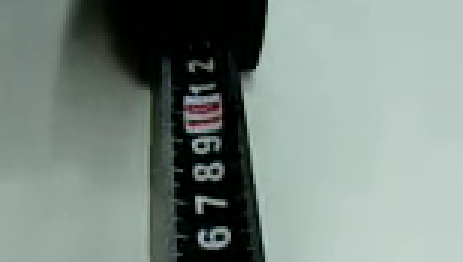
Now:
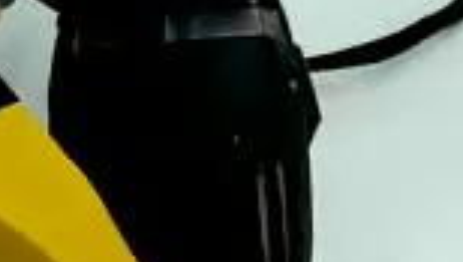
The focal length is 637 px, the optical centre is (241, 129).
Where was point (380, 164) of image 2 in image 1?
out of view
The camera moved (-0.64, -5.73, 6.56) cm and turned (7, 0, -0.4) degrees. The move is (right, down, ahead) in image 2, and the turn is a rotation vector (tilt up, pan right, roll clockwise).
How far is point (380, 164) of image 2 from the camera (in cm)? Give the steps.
In image 1: out of view, so can't triangulate
Depth by eye ≈ 19.8 cm
